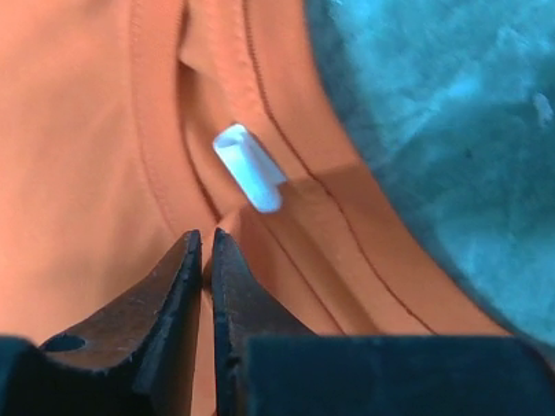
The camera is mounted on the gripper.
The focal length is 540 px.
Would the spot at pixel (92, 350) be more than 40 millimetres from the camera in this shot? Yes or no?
yes
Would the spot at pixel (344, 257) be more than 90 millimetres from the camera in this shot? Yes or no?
yes
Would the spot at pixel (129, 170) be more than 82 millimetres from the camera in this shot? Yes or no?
yes
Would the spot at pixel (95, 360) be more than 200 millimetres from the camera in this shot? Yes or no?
no
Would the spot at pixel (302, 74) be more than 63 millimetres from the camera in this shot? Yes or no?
yes
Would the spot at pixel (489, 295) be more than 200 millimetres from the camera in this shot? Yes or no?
no
